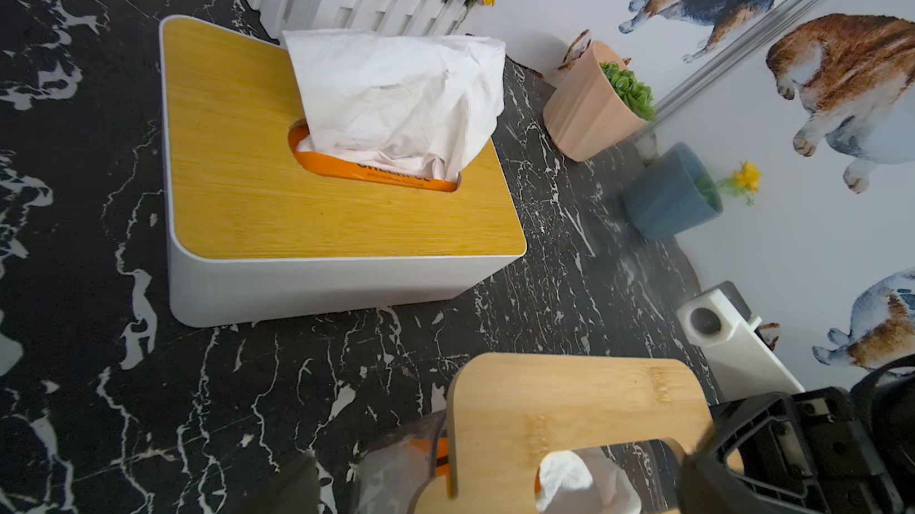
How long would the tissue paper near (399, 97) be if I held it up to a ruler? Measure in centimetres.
It comes to about 11.6cm.
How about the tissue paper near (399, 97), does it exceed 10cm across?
no
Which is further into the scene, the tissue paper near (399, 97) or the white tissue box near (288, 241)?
That would be the tissue paper.
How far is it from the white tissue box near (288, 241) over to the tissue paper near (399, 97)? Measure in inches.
It's about 3.7in.
